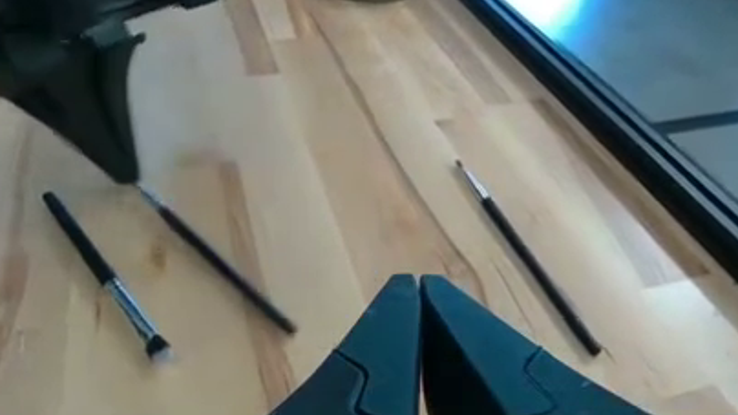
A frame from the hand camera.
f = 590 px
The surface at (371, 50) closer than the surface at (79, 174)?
no
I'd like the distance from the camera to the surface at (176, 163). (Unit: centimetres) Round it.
35 cm
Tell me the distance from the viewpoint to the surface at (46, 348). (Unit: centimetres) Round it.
25 cm
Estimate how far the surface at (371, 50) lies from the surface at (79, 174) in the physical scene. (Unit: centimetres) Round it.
23 cm
